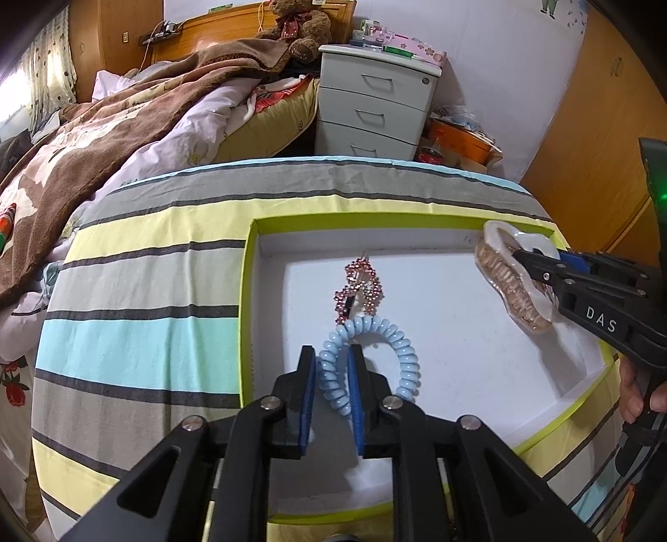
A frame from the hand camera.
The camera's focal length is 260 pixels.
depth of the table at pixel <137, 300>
Its depth is about 13.6 cm.
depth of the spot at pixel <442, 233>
Its depth is about 17.0 cm.
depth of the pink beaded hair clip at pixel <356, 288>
Its depth is about 15.1 cm.
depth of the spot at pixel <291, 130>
Its depth is about 72.6 cm.
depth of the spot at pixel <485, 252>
Its depth is about 16.1 cm.
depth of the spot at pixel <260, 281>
Its depth is about 14.8 cm.
